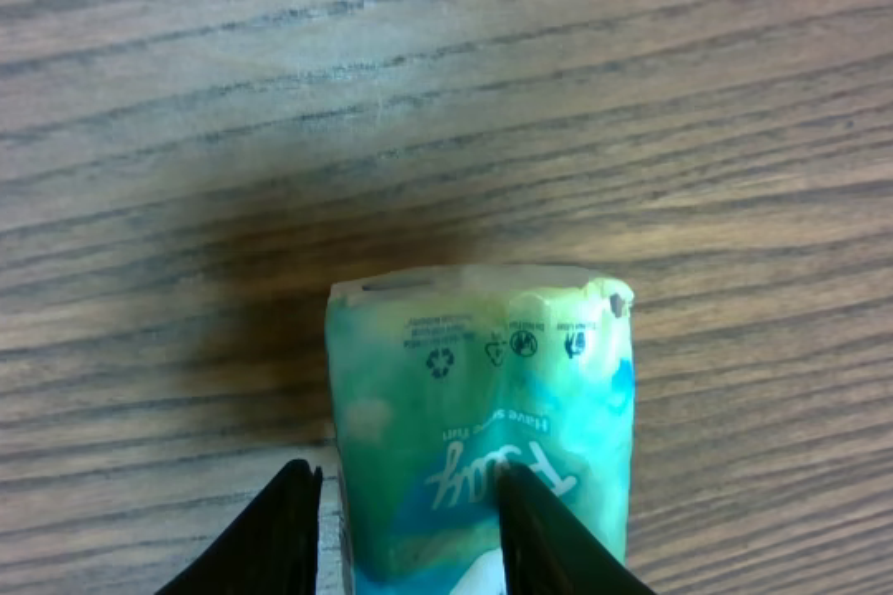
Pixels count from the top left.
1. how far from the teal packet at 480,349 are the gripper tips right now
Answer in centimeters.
3.1cm
